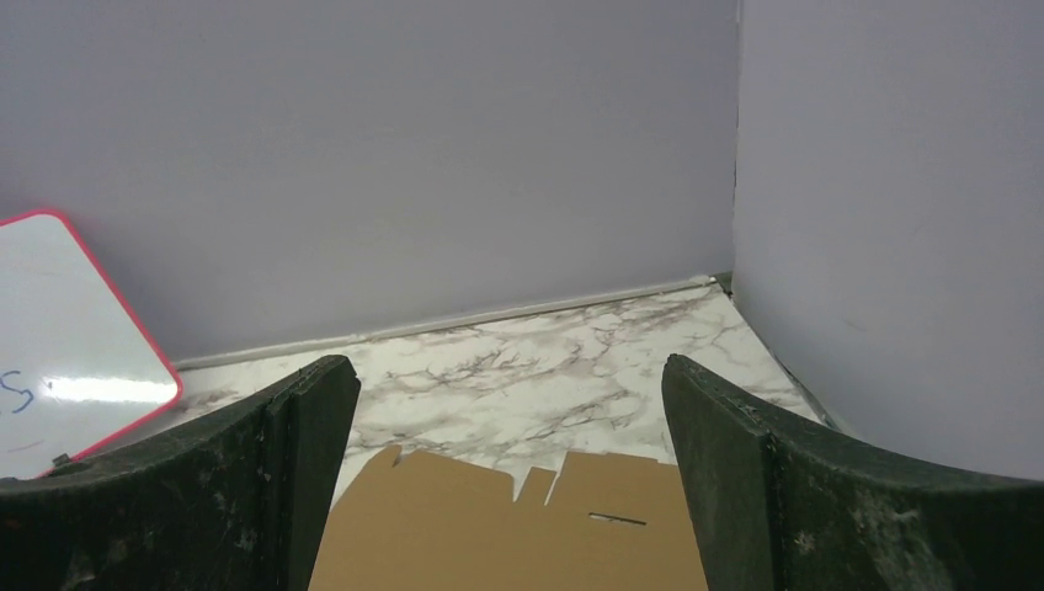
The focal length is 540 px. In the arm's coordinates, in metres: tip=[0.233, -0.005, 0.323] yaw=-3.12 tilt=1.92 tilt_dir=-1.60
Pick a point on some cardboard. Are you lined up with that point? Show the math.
Cardboard: at (429, 528)
Spot straight below the gripper: below the image
Offset right in the image: about -0.132 m
Offset up in the image: about 0.193 m
Image right, in the arm's axes = (cos(yaw), sin(yaw)) = (cos(-3.12), sin(-3.12)) = (-1.000, -0.022)
Image up, in the arm's axes = (-sin(yaw), cos(yaw)) = (0.022, -1.000)
Move = offset right * image right + offset up * image up = -0.132 * (-1.000, -0.022) + 0.193 * (0.022, -1.000) = (0.136, -0.190) m
Goal = tip + move = (0.233, -0.005) + (0.136, -0.190) = (0.369, -0.195) m
Distance to move = sqrt(0.136^2 + (-0.190)^2) = 0.234 m
Lined up (within 0.02 m)? 0.234 >= 0.02, so no
